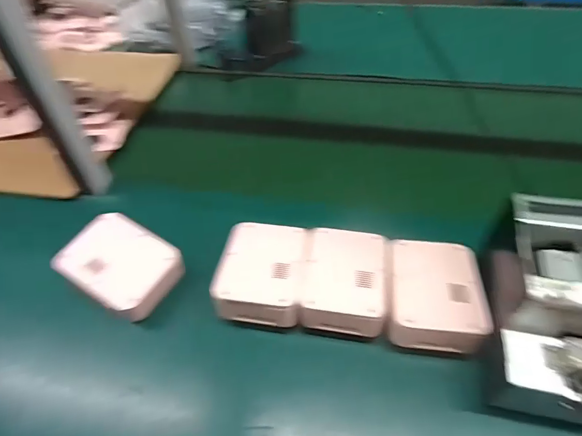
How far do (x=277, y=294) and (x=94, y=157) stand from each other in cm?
39.2

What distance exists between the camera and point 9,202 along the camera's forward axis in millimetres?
612

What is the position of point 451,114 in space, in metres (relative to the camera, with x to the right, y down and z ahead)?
(0.329, -0.211, 0.806)

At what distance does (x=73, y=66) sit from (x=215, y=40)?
0.326 metres

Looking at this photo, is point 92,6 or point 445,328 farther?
point 92,6

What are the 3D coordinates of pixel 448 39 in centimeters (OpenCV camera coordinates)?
(45.1, -51.3, 113.0)

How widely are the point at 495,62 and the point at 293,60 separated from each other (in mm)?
614

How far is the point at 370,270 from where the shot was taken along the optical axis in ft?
1.554

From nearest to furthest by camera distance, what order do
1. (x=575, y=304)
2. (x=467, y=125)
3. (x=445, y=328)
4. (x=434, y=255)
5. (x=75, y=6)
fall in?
1. (x=575, y=304)
2. (x=445, y=328)
3. (x=434, y=255)
4. (x=467, y=125)
5. (x=75, y=6)

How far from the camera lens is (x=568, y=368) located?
14.19 inches

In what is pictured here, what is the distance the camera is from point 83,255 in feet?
1.613

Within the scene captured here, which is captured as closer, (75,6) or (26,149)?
(26,149)

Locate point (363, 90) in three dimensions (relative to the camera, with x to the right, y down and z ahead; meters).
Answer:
(0.159, -0.281, 0.864)

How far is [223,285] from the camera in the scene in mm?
457

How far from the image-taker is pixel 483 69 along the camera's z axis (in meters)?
1.112

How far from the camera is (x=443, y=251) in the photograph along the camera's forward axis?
48.3 cm

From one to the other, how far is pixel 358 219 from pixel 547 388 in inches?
13.70

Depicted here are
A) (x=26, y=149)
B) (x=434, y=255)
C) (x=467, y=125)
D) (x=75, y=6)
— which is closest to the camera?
(x=434, y=255)

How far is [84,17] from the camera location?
3.794 feet

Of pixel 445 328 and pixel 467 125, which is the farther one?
pixel 467 125

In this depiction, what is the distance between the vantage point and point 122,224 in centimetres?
52.6

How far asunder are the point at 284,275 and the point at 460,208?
0.279 metres

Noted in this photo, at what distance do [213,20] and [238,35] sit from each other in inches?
3.60
